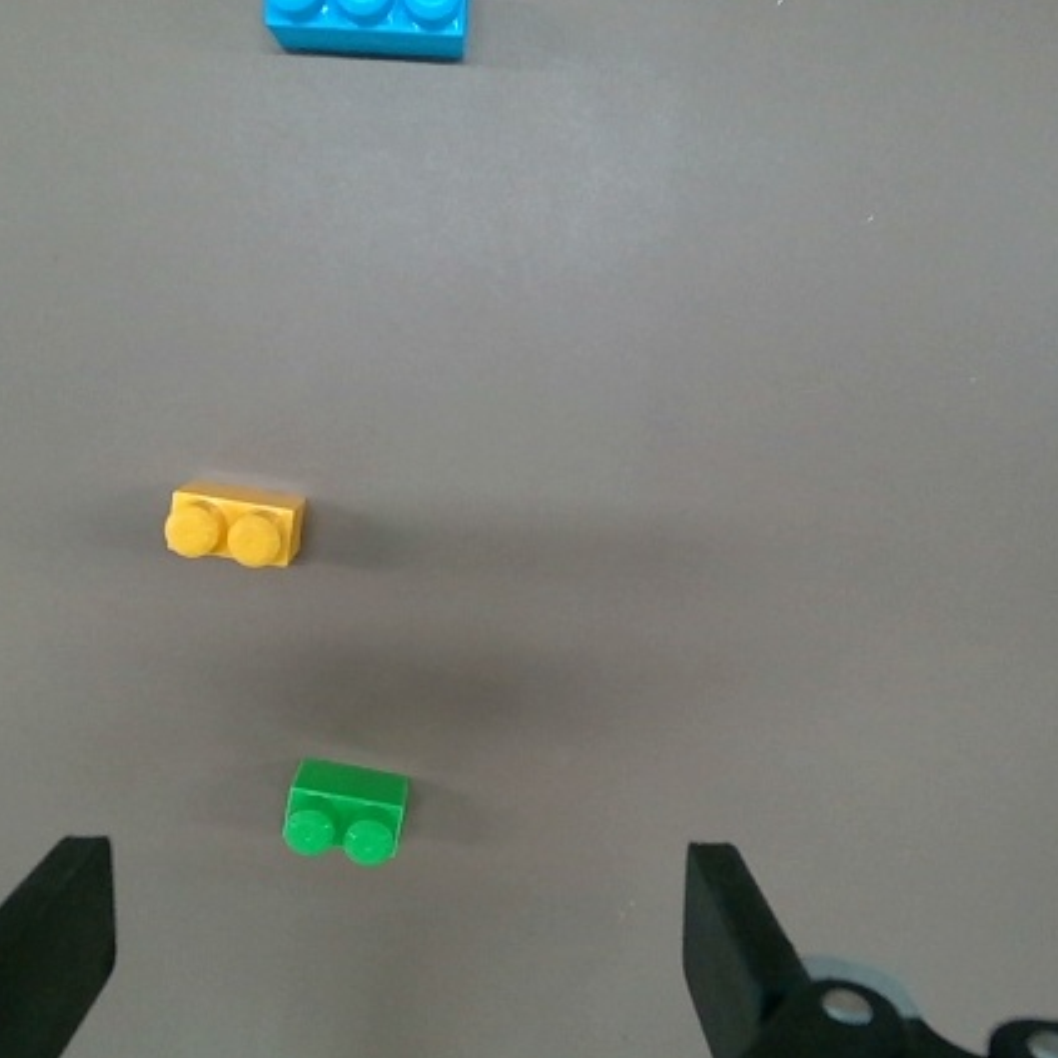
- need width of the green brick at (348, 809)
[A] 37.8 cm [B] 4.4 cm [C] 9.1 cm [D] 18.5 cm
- B
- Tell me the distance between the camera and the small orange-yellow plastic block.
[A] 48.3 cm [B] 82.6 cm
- A
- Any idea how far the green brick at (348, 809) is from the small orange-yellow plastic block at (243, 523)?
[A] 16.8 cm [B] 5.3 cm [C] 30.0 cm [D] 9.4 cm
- A
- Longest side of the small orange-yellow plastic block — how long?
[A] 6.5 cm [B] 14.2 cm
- A
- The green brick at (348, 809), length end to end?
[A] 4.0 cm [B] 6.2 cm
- B
